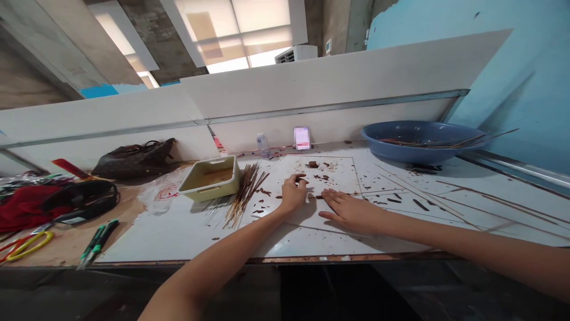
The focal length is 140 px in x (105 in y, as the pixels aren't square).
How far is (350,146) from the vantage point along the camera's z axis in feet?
2.569

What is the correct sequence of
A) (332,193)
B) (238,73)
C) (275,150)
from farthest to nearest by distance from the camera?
(275,150) > (238,73) > (332,193)

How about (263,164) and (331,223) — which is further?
(263,164)

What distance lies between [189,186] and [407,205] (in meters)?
0.794

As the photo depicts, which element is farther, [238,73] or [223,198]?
[238,73]

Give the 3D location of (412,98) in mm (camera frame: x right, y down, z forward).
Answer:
(610, -384, 642)

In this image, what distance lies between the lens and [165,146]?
0.801 meters

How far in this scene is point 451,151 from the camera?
0.525m

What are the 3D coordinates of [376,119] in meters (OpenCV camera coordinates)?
(0.505, -0.290, 0.735)

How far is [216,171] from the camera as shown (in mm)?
668

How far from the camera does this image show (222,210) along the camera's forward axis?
0.458 metres

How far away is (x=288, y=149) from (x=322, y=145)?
204 mm

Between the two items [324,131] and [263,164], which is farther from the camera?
[324,131]

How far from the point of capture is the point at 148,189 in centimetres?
53.8

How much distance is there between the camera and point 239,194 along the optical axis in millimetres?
511

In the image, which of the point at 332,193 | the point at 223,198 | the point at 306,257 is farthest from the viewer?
the point at 223,198

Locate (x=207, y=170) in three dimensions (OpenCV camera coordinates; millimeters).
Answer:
(-362, 67, 668)

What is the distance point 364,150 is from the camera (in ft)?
2.348

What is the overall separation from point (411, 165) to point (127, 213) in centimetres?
115.6

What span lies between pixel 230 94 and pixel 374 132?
0.763 meters

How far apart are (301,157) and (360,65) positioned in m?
0.581

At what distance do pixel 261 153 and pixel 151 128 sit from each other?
2.170 feet

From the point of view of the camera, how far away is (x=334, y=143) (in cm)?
83.4
